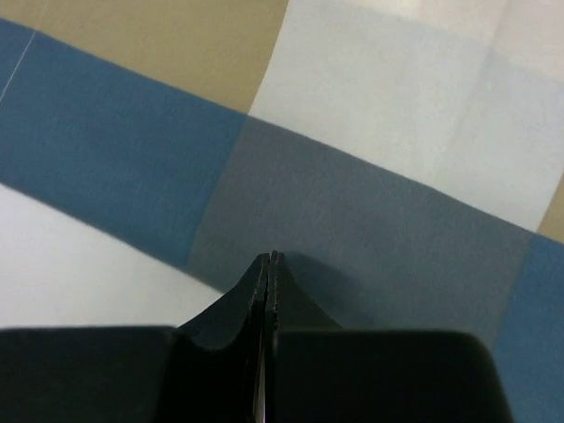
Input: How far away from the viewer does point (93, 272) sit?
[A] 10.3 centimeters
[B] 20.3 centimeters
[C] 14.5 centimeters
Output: [B]
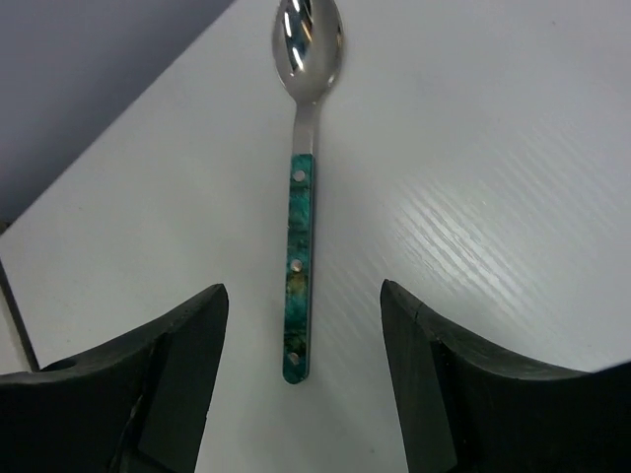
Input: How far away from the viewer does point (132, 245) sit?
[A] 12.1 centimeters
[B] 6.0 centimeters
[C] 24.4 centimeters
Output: [C]
